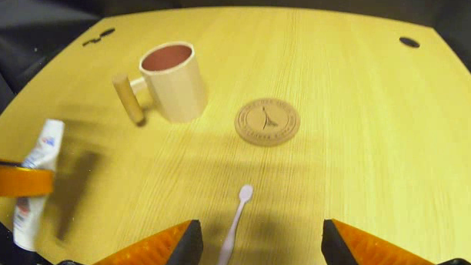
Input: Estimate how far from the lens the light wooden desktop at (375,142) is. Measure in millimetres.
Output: 300 mm
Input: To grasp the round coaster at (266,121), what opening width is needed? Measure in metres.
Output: 0.090 m
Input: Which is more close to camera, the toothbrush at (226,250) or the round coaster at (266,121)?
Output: The toothbrush
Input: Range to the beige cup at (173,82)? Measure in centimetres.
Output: 29.7 cm
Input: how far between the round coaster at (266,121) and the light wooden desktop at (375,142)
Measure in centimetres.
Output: 15.4 cm
